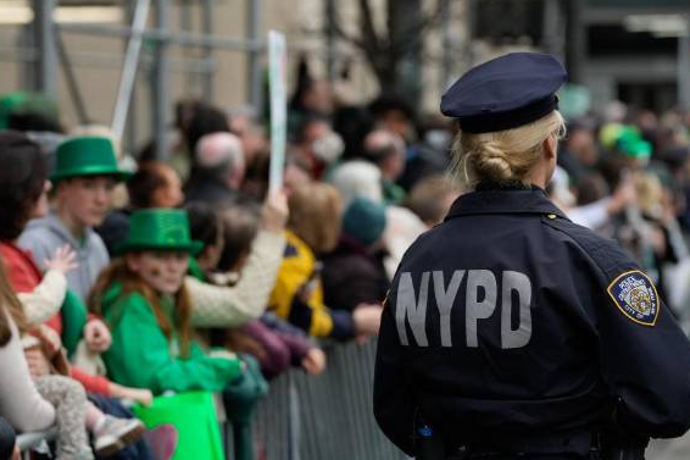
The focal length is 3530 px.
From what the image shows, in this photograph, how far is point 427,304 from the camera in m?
8.69

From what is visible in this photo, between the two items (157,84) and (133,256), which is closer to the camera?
(133,256)

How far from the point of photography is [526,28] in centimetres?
3671

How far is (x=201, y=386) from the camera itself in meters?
12.3

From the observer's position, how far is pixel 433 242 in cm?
878

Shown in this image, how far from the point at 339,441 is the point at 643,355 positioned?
7.15 metres

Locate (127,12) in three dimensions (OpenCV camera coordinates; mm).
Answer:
(-1549, -1544, 25162)

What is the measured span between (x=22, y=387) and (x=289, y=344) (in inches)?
171

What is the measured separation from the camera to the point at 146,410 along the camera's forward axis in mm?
11566

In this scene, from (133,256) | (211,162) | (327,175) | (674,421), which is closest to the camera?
(674,421)

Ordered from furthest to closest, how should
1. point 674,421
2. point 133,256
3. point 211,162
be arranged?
point 211,162 > point 133,256 > point 674,421

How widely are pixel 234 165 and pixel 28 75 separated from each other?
15.8 feet

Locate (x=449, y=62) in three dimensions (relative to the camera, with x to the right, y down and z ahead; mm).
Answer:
(1307, -2094, 44306)

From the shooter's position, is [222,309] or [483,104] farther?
[222,309]

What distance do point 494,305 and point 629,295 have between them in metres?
0.33

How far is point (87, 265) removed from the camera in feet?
43.1

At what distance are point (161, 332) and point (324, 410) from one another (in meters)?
2.85

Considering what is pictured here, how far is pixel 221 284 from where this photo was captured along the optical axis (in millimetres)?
13760

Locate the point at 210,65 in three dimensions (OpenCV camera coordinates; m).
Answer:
(-1.11, -1.36, 29.18)

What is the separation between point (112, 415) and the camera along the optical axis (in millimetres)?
10996

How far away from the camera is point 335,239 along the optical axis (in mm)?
16157

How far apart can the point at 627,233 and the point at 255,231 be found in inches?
435

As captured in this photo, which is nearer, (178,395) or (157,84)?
(178,395)
